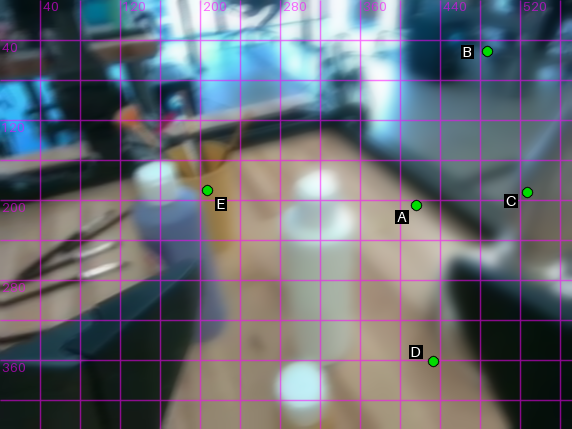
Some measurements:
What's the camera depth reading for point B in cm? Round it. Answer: 322
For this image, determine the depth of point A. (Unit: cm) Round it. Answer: 49
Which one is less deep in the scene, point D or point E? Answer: point D
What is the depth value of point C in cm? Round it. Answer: 25
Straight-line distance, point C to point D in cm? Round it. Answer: 15
